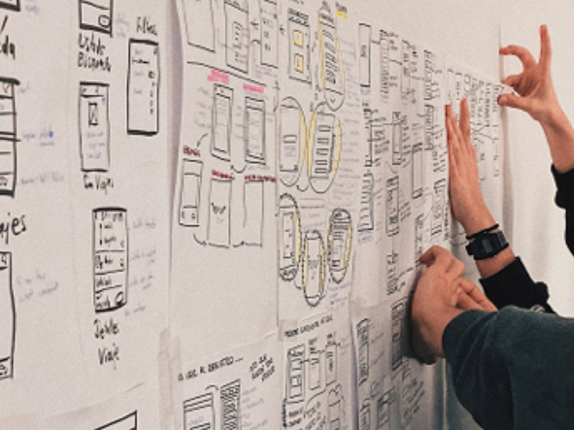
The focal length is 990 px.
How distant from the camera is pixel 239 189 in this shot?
32.3 inches

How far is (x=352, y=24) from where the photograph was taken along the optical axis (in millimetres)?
1061

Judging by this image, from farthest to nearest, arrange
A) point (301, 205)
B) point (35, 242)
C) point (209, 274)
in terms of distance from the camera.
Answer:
point (301, 205) > point (209, 274) > point (35, 242)

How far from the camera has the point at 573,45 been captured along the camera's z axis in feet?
8.28

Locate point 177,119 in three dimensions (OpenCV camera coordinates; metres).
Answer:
(-0.08, -0.07, 0.73)

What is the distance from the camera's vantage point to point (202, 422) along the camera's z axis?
778 millimetres

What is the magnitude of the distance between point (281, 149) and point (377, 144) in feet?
0.89

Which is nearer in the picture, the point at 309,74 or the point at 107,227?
the point at 107,227

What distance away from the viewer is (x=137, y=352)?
0.68m

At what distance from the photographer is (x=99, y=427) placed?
2.11ft

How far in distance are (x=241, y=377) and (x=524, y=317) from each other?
391 mm

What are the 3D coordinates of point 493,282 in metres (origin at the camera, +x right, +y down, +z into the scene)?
(0.32, 0.11, 1.52)

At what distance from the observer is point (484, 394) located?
1.07 meters

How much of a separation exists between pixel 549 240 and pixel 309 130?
4.59ft

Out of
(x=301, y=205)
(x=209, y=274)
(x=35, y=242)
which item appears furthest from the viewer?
(x=301, y=205)

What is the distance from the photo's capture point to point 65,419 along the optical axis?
2.00ft

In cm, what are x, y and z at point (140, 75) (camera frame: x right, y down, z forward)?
(-10, -9, 68)

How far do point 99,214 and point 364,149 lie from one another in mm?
515

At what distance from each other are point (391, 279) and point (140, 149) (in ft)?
1.96

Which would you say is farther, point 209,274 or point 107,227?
point 209,274

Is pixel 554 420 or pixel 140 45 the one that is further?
pixel 554 420

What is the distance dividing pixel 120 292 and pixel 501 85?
1.23 m

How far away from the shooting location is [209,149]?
772mm
